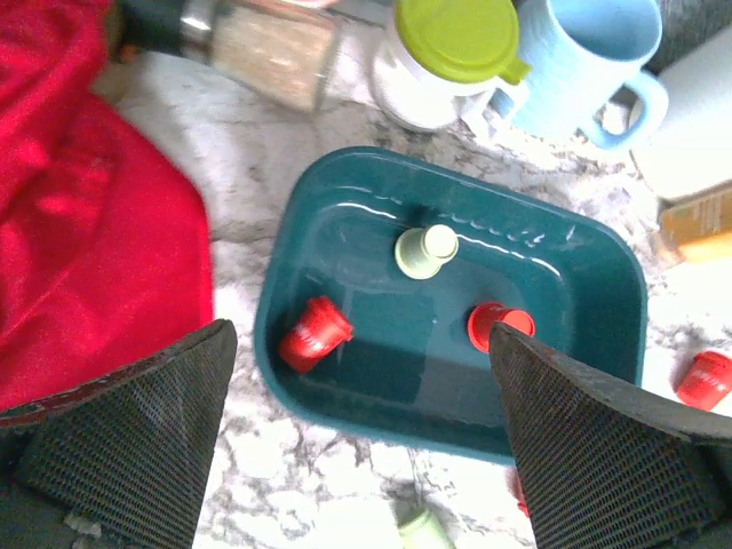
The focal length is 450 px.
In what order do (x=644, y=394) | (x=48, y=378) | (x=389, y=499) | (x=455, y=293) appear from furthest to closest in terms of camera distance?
(x=455, y=293) → (x=389, y=499) → (x=48, y=378) → (x=644, y=394)

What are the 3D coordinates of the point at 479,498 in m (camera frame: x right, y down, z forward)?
(0.081, 0.157, 0.314)

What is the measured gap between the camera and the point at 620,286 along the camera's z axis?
12.12 inches

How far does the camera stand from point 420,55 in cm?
27.3

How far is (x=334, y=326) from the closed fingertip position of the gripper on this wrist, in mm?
126

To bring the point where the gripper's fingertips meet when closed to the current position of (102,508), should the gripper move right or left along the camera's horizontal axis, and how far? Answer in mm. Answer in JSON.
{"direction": "left", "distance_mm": 38}

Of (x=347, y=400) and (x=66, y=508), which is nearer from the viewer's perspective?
(x=66, y=508)

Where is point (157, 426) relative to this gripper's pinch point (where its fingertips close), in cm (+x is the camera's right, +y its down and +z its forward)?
(-3.8, 1.4, -5.6)

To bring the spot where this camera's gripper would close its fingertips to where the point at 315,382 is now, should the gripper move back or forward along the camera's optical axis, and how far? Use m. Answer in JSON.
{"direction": "forward", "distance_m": 0.148}

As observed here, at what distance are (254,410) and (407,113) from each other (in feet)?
0.771

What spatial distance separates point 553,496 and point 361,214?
9.67 inches

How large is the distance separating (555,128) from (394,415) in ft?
0.829

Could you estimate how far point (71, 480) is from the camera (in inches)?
2.61

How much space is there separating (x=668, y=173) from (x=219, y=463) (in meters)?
0.412

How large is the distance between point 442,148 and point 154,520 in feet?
1.051

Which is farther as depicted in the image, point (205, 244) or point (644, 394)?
point (205, 244)

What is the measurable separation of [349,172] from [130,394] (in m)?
0.218

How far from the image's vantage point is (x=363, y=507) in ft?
0.968

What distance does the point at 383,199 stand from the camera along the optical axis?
1.035ft

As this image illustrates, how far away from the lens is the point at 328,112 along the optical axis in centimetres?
33.7

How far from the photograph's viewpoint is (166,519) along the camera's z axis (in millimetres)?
99

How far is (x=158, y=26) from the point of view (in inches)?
10.69

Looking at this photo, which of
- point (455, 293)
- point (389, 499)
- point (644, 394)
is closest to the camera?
point (644, 394)

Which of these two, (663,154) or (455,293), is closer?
(455,293)

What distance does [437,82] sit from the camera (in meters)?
0.281

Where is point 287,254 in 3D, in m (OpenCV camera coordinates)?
(-0.050, -0.014, 0.288)

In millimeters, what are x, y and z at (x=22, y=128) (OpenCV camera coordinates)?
(-172, -74, 222)
